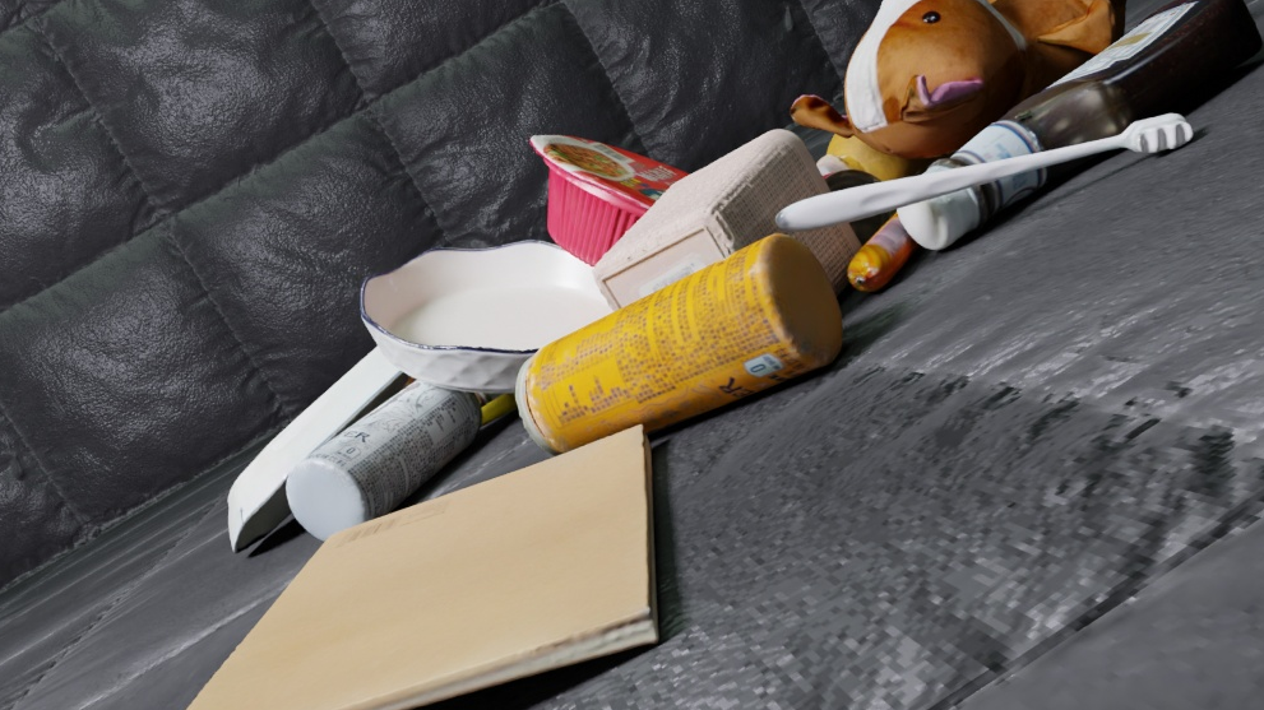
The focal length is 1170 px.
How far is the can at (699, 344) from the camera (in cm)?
51.5
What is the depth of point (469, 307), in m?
0.803
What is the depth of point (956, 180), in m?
0.513
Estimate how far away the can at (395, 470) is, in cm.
75.0
